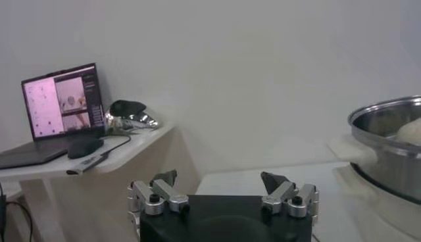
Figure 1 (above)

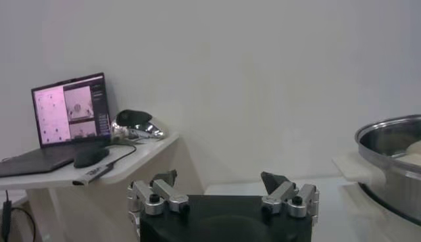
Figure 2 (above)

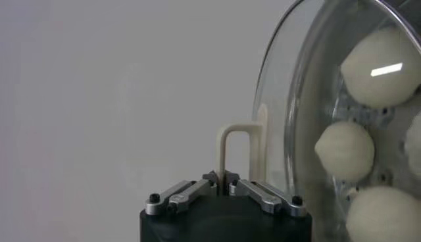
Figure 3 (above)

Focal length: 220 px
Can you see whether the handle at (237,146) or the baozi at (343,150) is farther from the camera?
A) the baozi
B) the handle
B
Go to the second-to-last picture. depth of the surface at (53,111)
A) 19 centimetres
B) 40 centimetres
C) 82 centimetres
C
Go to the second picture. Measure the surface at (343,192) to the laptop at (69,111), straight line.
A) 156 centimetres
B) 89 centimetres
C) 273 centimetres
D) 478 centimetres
B
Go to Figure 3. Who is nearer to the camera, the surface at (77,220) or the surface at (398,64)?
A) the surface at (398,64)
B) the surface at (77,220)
A
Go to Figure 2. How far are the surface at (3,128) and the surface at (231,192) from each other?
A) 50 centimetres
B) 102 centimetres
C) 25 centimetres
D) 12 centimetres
B
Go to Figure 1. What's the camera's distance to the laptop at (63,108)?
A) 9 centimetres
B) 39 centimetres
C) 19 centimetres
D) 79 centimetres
D
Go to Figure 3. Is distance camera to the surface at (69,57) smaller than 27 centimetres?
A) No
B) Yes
A
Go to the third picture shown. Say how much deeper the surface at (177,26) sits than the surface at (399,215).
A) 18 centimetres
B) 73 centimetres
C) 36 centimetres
C
